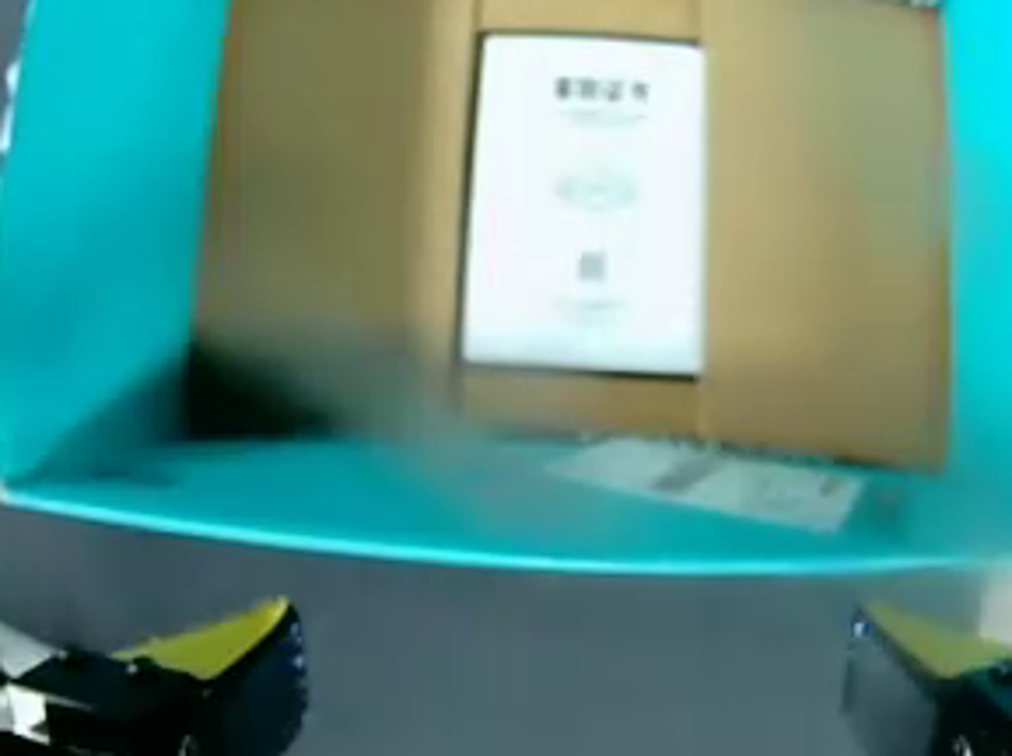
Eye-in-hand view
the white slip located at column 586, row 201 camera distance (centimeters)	34.8
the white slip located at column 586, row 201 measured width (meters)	0.112
